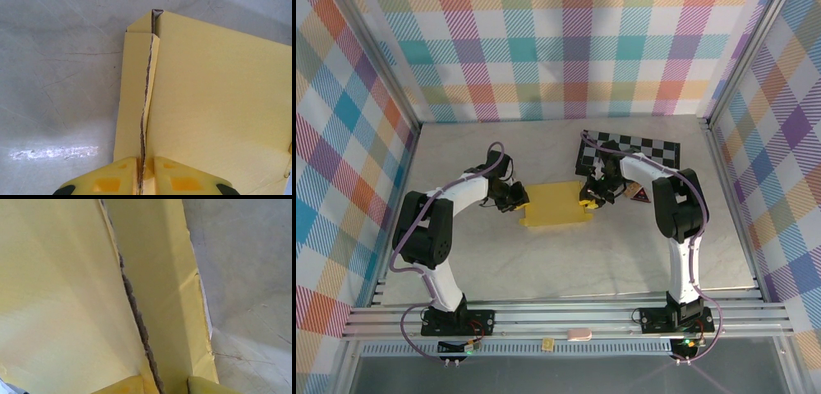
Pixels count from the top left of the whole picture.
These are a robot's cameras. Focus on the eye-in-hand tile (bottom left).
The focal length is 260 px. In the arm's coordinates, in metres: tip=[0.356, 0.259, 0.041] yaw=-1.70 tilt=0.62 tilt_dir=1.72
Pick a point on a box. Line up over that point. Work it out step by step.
Box: at (42, 267)
Going straight down, the gripper lands at: (165, 389)
Gap right in the picture ≈ -0.079 m
Gap up in the picture ≈ 0.023 m
Picture right, in the arm's axes = (cos(yaw), sin(yaw)) = (cos(-1.70), sin(-1.70)) = (-0.129, -0.992)
Picture up, in the arm's axes = (-sin(yaw), cos(yaw)) = (0.992, -0.129)
Move = gap right * picture right + gap up * picture up = -0.079 * (-0.129, -0.992) + 0.023 * (0.992, -0.129) = (0.033, 0.075) m
Goal = tip + move = (0.356, 0.259) + (0.033, 0.075) = (0.389, 0.334) m
Length of the move = sqrt(0.033^2 + 0.075^2) = 0.082 m
Lined up already (within 0.02 m)? 0.082 >= 0.02, so no
